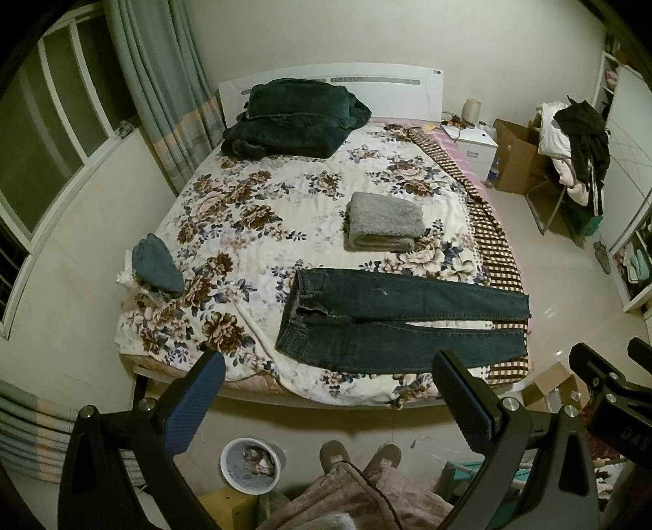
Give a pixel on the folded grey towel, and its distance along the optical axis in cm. (383, 221), 87 centimetres
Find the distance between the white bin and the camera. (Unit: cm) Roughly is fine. 83 centimetres
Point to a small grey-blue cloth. (157, 266)
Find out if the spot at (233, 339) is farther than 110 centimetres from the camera no
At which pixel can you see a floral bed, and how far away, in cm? (253, 219), 107 centimetres
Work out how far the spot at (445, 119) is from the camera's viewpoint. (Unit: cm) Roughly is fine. 165 centimetres
